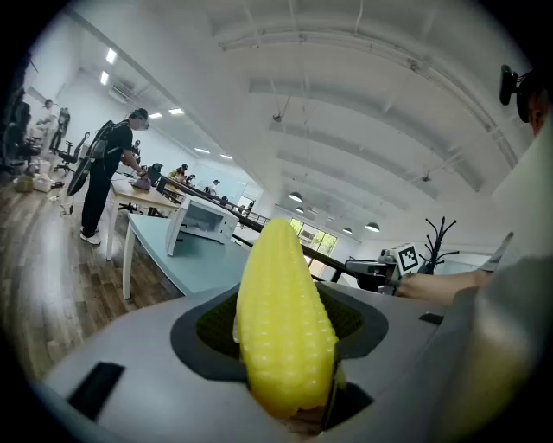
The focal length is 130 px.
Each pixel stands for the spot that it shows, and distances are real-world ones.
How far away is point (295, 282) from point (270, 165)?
559.7 centimetres

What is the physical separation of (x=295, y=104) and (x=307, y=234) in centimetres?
545.1

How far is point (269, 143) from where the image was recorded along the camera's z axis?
414.1 centimetres

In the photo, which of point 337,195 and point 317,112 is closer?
point 317,112

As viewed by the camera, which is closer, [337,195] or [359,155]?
[359,155]

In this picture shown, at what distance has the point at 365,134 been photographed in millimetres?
2351

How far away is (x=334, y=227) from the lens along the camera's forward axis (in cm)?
650.2

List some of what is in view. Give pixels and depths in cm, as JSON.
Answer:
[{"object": "corn", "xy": [282, 320], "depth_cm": 7.2}]

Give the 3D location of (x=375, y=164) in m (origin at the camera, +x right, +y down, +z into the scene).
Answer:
(2.738, -1.580, 3.000)

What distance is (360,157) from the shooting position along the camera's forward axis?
2959 mm

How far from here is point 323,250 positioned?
6.390 m

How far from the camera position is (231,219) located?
102.0cm

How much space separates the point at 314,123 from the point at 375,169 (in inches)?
84.90

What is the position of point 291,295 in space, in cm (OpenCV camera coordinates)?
(1.0, 5.4, 8.7)

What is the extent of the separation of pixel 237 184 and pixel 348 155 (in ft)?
13.713

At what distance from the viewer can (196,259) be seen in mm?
623

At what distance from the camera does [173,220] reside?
49.5 cm

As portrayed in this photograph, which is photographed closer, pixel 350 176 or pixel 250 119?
pixel 250 119
